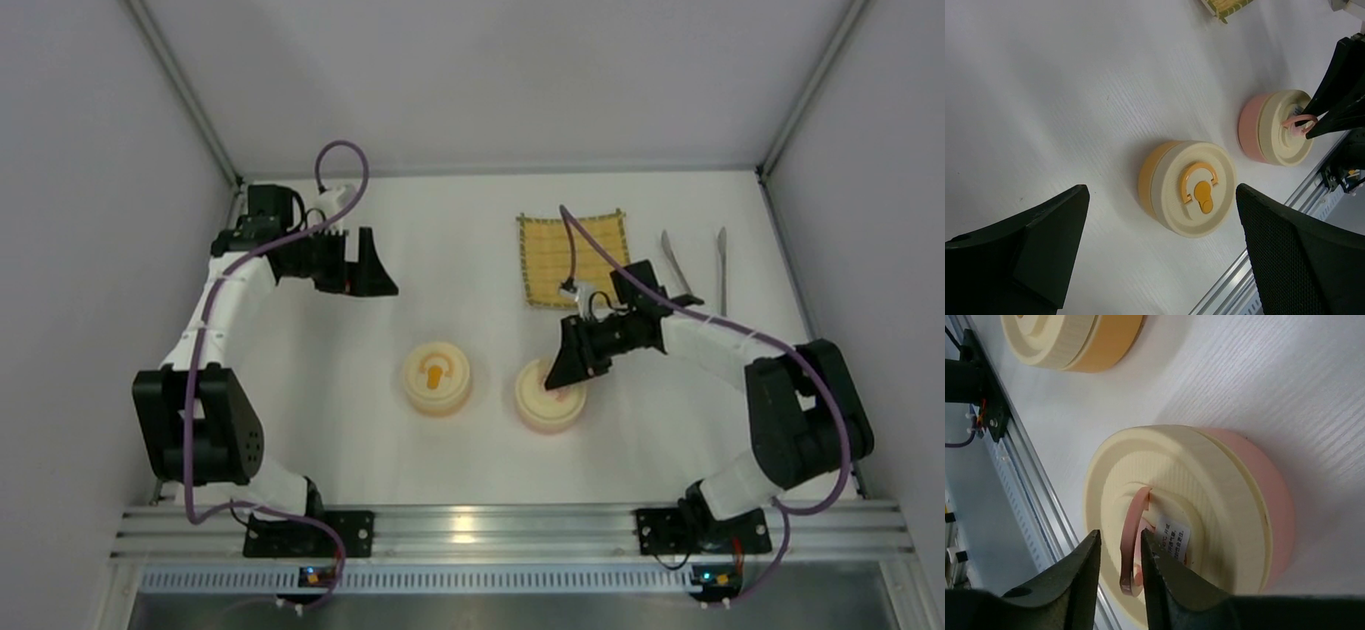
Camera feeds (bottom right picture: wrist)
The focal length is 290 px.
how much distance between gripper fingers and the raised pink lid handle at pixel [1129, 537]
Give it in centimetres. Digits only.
2.3

